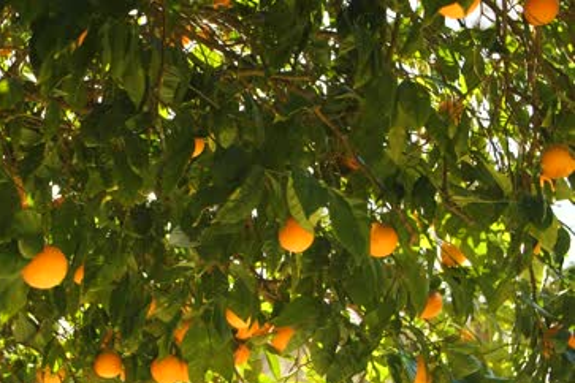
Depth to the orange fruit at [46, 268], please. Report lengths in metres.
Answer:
2.63
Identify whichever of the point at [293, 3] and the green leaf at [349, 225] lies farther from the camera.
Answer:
point at [293, 3]
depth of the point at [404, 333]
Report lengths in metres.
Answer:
3.10
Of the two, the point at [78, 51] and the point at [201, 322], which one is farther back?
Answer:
point at [201, 322]
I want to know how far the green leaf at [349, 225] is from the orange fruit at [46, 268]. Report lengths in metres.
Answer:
0.58
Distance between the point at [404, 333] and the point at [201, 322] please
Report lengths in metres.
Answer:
0.43
